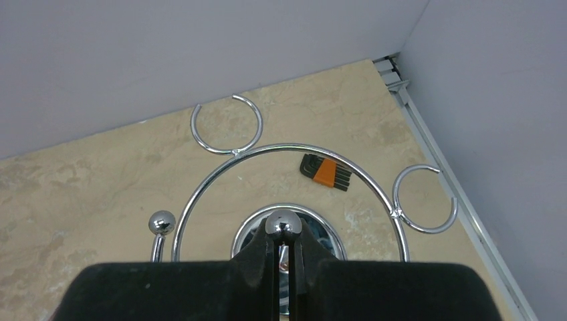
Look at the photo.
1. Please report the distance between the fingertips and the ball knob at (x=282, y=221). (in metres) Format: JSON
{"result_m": 0.020}
